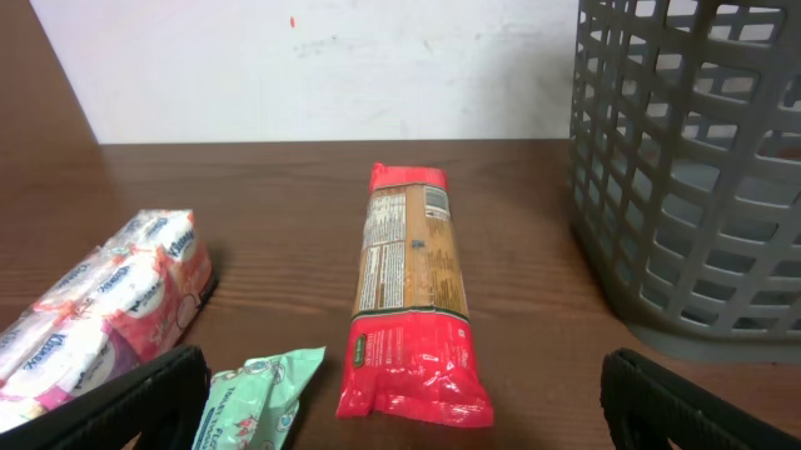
<question>left shift needed to align gripper with the mint packet at pixel (252, 404)?</question>
<answer>Yep</answer>
<question>lateral offset of the red pasta package at pixel (409, 380) from the gripper fingers?</question>
<answer>Right 0.5 centimetres</answer>
<question>What up/down adjustment of the end effector, in its own frame, centers it on the red pasta package at pixel (409, 380)?</question>
<answer>Down 12.0 centimetres</answer>
<question>What's the remaining forward stroke to the red pasta package at pixel (409, 380)?</question>
<answer>10.8 centimetres</answer>
<question>vertical offset of the mint packet at pixel (252, 404) from the tool axis in the gripper's frame?</question>
<answer>Down 10.5 centimetres</answer>
